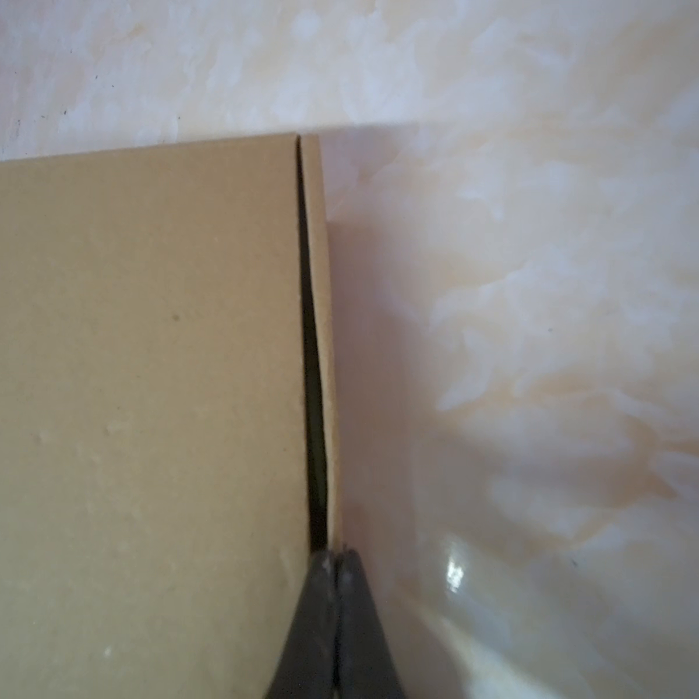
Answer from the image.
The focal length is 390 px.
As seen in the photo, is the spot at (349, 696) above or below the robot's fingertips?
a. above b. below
b
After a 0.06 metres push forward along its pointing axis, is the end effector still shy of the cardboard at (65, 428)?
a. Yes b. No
b
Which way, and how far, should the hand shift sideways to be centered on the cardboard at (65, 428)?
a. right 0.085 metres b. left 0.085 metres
b
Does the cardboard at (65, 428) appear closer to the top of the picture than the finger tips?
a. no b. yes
b
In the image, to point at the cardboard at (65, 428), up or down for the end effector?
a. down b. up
b
